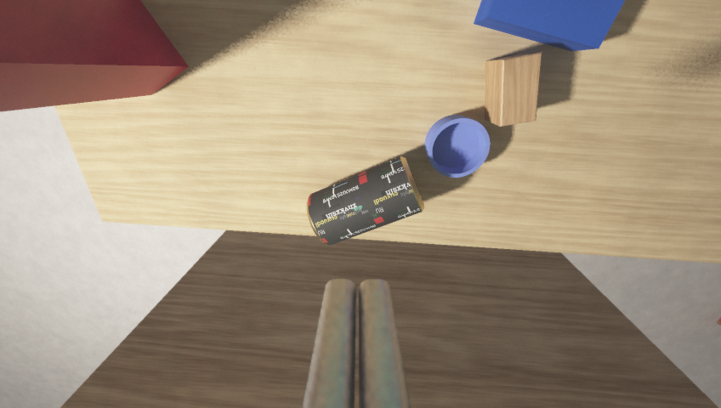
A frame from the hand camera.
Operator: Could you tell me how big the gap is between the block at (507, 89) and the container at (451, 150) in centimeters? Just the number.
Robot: 0.9
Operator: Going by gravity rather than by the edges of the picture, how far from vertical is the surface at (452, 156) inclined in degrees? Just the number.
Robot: 90
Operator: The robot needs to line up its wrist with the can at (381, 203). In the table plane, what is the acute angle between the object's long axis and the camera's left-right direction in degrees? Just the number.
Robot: 25
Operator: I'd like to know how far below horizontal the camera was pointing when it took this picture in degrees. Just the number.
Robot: 64
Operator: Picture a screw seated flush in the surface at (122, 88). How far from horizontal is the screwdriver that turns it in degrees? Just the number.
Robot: 0
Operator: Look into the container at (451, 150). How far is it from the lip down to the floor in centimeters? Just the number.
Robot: 2.2
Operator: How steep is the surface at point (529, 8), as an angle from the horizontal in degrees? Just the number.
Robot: 0
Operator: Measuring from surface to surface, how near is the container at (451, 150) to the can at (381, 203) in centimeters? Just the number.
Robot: 2.3
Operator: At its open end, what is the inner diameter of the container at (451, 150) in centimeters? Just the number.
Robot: 5.5
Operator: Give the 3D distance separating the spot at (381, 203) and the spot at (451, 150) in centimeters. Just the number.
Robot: 10.6
